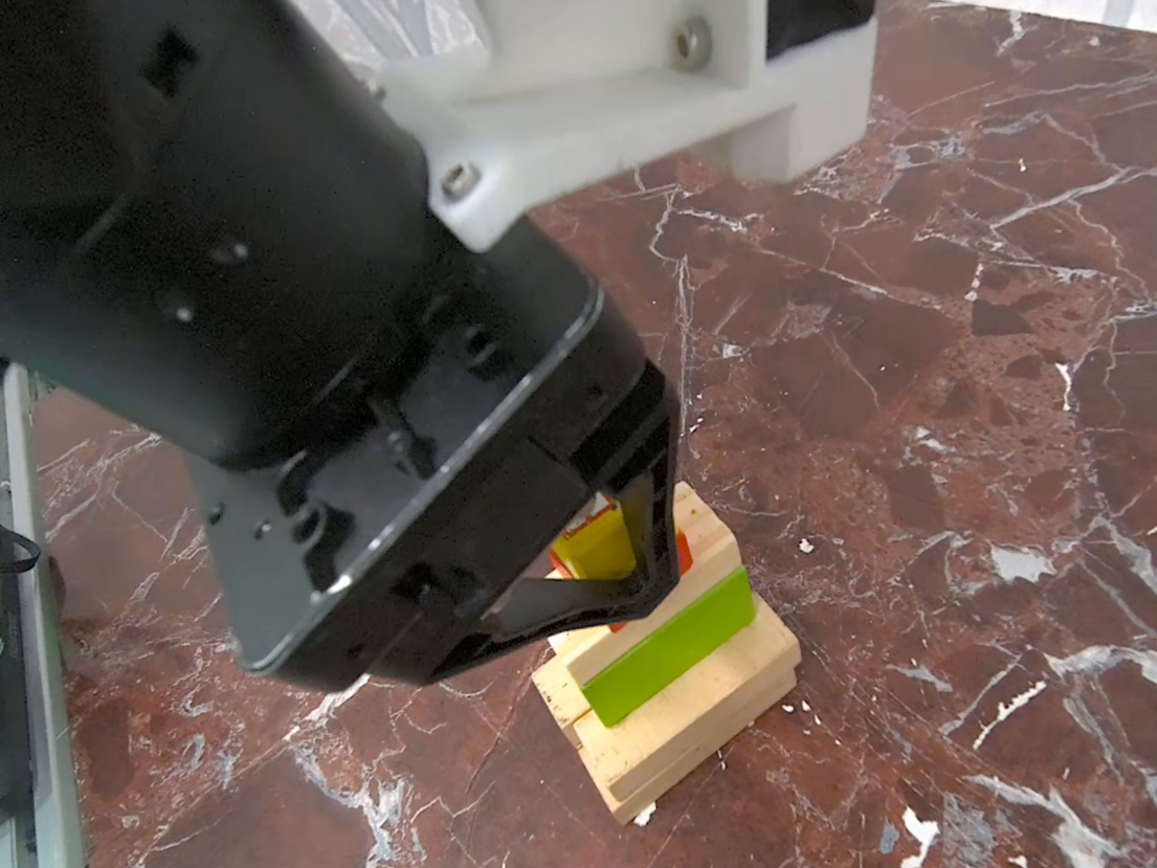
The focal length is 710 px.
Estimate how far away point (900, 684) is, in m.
0.245
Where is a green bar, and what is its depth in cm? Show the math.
Position in the image: (714, 618)
Endpoints: (594, 709), (751, 590)
Span in pixels = sqrt((751 - 594)^2 + (709 - 590)^2) = 197 px
Physical span: about 6.0 cm
Distance from the camera = focal length * physical span / span in pixels = 710 * 6.0 / 197 = 21.6 cm
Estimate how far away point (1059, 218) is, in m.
0.370
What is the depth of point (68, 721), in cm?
32.2
